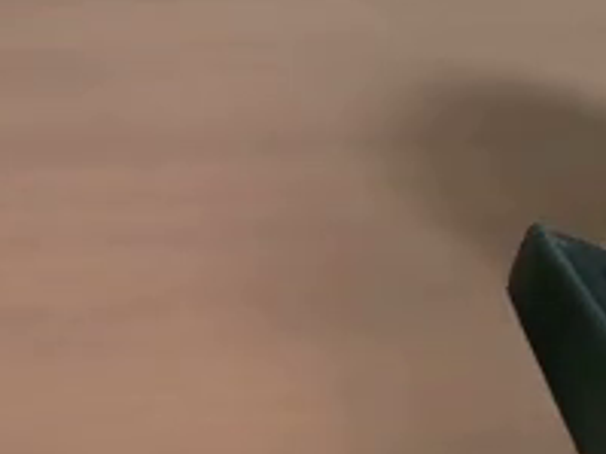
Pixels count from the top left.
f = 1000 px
So how far away from us is the point at x=220, y=62 in this picture? Answer in metres.
=> 0.652
Is the separation between the point at x=211, y=327 and the camera under 0.19 m? Return a boolean.
=> False
Give me the depth of the point at x=129, y=22. Answer in metres.
=> 0.687
